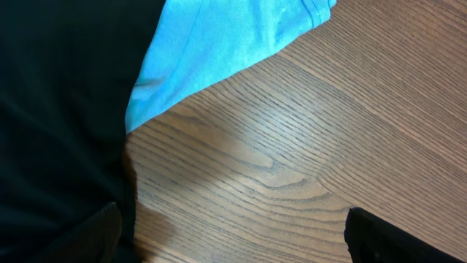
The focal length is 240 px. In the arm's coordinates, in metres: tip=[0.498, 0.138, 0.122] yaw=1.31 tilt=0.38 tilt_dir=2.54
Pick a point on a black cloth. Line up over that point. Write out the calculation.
Black cloth: at (75, 42)
Where the gripper would land: (215, 154)
Gap right in the picture ≈ -0.111 m
Gap up in the picture ≈ 0.093 m
Picture right, in the arm's axes = (cos(yaw), sin(yaw)) = (cos(1.31), sin(1.31)) = (0.258, 0.966)
Picture up, in the arm's axes = (-sin(yaw), cos(yaw)) = (-0.966, 0.258)
Move = gap right · picture right + gap up · picture up = -0.111 · (0.258, 0.966) + 0.093 · (-0.966, 0.258) = (-0.118, -0.083) m
New position = tip + move = (0.498, 0.138) + (-0.118, -0.083) = (0.380, 0.055) m
Distance to move = √((-0.118)² + (-0.083)²) = 0.144 m
Lined up before the move (within 0.02 m)? 0.144 ≥ 0.02, so no
